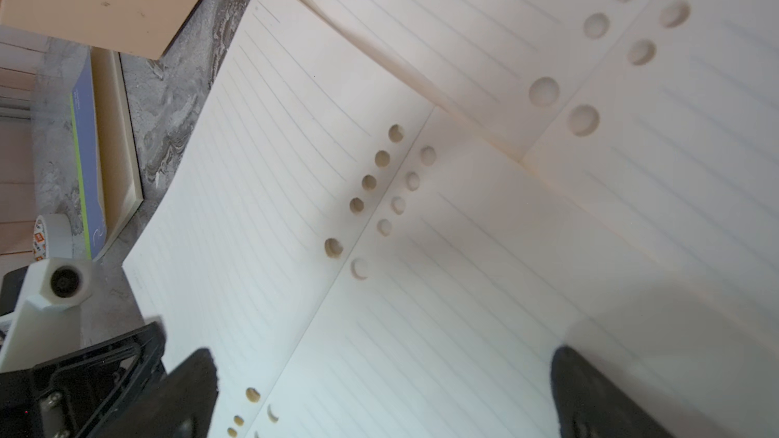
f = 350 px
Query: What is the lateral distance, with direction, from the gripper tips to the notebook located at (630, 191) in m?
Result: Right by 0.061 m.
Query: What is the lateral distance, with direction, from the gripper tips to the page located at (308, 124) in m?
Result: Left by 0.036 m.
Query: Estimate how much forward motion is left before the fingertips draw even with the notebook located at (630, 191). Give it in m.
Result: 0.015 m.
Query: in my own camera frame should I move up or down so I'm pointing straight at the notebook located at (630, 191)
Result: Up.
